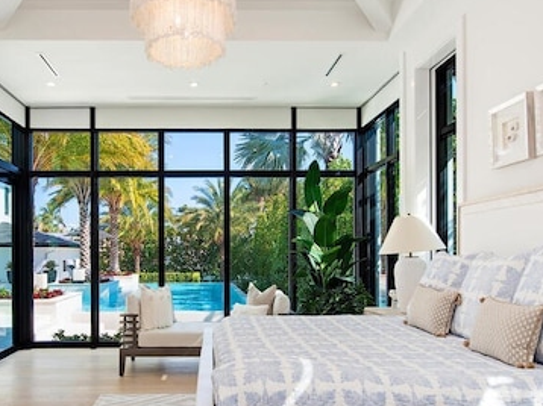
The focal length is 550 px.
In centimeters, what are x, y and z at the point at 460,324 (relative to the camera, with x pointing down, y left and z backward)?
(63, -96, -293)

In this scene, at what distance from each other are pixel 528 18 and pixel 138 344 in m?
4.10

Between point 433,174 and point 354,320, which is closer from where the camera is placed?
point 354,320

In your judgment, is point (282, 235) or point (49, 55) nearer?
point (49, 55)

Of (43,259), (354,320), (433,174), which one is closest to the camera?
(354,320)

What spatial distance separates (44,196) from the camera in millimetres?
6775

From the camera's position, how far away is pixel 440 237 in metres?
4.90

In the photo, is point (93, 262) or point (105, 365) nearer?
point (105, 365)

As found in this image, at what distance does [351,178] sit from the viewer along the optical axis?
24.0 feet

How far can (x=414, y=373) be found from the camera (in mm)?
1949

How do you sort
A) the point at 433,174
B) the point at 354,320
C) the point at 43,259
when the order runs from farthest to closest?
the point at 43,259
the point at 433,174
the point at 354,320

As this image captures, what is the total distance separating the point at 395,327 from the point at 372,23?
2931 mm

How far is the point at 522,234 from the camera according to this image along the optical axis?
3317mm

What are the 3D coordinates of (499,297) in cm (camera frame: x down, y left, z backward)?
(46, -107, -272)

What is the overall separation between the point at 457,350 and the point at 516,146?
5.02 feet

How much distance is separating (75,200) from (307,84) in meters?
3.17

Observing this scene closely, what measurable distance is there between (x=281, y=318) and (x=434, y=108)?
8.22ft

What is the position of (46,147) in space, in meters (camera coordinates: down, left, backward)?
(-0.70, 2.85, -6.83)

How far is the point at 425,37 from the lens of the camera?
490 cm

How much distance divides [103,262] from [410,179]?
387 centimetres

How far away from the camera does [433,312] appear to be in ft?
10.0

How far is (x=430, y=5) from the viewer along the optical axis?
14.6ft

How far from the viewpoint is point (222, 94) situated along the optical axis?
6.62m
